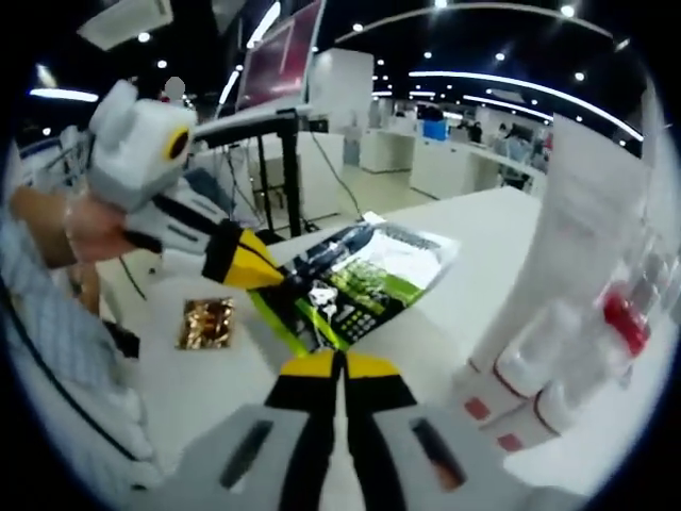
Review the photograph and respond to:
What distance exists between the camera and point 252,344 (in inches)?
6.85

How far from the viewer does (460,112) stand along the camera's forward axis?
397.6 centimetres

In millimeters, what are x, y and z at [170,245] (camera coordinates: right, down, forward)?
(-111, -5, 114)

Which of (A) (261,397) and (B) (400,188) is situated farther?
(B) (400,188)

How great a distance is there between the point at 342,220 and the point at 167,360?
1.917 meters

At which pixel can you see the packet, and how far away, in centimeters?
[363, 280], 16.6 centimeters

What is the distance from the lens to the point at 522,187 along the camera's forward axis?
2.208 metres

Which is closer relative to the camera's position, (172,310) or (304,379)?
(304,379)

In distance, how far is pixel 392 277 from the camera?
0.164m

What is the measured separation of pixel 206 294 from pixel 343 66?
446.6 cm

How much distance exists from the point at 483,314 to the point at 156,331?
357 mm

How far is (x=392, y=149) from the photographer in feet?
10.260

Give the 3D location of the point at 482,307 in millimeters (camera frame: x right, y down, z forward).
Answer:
(160, 61, 211)

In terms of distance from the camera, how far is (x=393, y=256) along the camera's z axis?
178 millimetres

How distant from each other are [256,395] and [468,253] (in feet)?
1.056

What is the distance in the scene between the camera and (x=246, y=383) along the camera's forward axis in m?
0.142

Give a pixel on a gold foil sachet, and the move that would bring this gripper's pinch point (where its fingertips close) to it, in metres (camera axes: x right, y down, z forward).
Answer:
(208, 322), offset (-0.144, 0.012, 0.058)

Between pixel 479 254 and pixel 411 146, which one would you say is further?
pixel 411 146

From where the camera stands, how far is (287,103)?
0.303 meters
